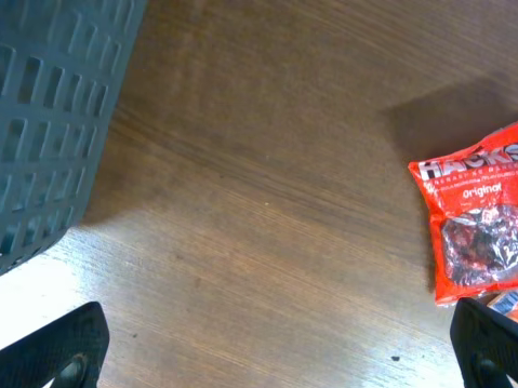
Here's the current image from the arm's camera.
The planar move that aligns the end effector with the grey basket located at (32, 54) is 14.1 centimeters to the left and 5.7 centimeters up.
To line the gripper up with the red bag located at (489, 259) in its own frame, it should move 18.3 centimeters to the right and 11.5 centimeters down.
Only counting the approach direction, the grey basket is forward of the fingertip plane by 14.1 centimeters.
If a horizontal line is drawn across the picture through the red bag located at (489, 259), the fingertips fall below it.
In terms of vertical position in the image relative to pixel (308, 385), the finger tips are further up.
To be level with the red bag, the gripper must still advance 18.1 centimeters.
